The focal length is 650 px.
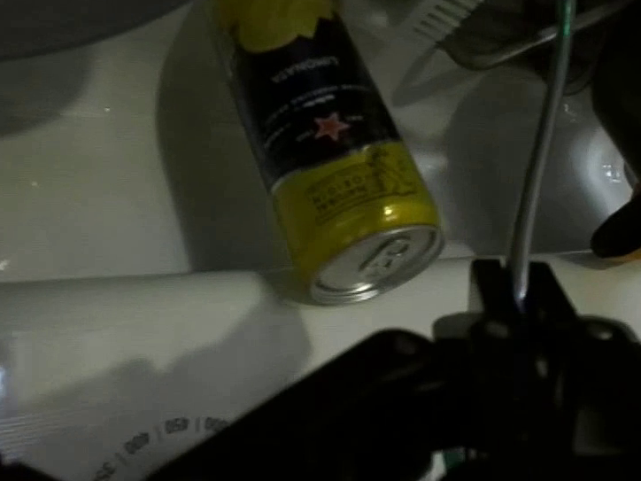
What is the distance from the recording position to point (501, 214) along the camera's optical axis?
0.454 metres

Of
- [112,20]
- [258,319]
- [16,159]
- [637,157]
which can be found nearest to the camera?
[112,20]

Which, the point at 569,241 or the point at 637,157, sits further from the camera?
the point at 569,241

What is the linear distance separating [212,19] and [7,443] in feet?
0.584

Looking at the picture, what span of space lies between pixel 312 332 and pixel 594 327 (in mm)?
142

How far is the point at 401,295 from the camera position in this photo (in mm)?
281

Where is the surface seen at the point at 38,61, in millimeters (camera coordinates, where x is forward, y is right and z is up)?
(284, -116, 75)

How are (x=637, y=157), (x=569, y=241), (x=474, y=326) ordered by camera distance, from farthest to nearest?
(x=569, y=241) > (x=637, y=157) > (x=474, y=326)

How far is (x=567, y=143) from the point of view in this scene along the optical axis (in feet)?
1.655

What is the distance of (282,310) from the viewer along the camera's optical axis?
24.9cm

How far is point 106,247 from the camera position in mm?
280

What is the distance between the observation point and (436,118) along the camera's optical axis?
42.0 centimetres

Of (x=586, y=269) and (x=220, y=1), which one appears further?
(x=586, y=269)

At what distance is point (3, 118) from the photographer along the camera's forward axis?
28.1cm

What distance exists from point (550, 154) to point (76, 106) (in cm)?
35.4

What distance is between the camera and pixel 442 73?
0.392 metres

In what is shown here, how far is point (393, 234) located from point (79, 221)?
0.449 feet

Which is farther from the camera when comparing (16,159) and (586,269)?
(586,269)

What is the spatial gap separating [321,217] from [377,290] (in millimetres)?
48

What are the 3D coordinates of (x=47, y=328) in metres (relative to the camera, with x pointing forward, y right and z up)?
(0.207, -0.082, -0.026)

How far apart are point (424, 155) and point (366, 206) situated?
0.703 feet

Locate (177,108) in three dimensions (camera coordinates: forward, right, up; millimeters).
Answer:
(323, -68, 64)

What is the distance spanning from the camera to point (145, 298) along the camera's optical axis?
0.227 m
